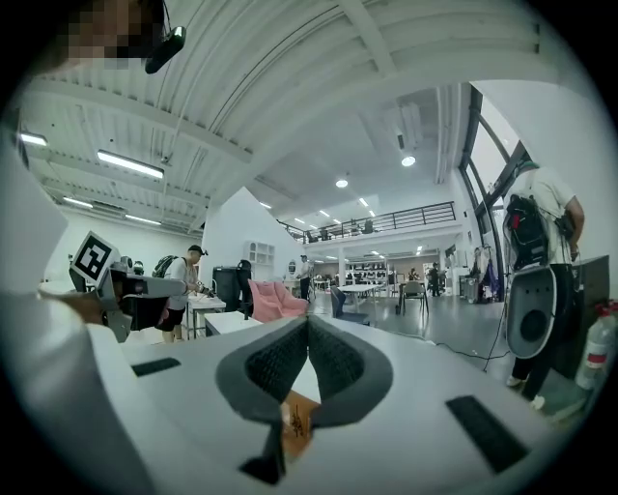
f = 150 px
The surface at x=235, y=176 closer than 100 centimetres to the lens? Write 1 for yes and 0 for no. 0
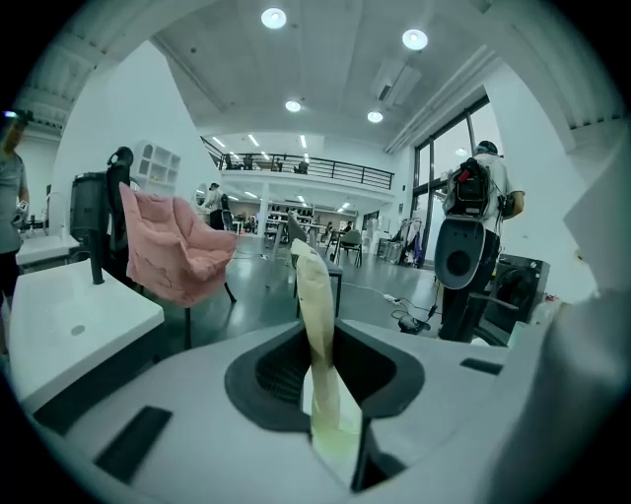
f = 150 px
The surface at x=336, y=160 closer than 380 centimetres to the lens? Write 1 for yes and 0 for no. 0
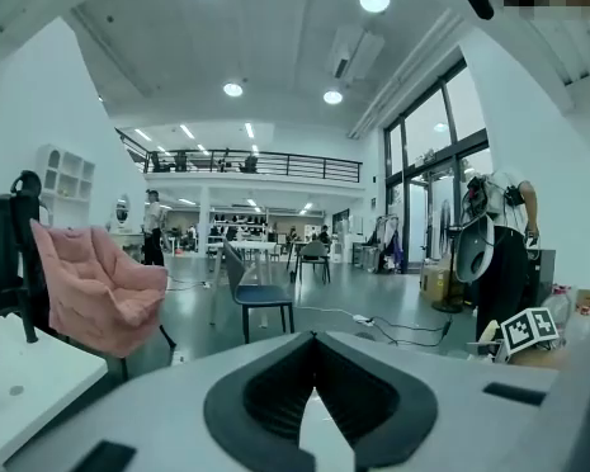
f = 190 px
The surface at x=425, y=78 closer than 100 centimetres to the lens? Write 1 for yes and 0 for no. 0
